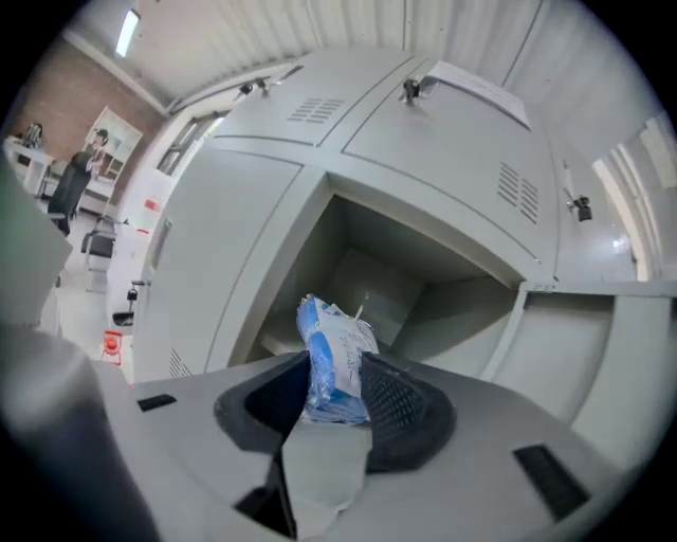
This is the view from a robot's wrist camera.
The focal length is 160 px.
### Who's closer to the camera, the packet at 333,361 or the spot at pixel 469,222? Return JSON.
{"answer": "packet at 333,361"}

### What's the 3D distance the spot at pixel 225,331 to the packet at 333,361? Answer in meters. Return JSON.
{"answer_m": 0.138}

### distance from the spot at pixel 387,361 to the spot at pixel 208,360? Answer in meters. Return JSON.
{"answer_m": 0.215}

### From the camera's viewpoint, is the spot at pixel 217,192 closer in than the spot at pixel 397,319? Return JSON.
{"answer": true}

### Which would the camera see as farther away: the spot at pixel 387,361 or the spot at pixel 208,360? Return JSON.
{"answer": "spot at pixel 208,360"}

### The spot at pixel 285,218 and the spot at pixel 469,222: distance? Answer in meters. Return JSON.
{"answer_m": 0.181}

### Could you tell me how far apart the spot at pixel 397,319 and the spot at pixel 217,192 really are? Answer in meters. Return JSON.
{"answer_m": 0.553}

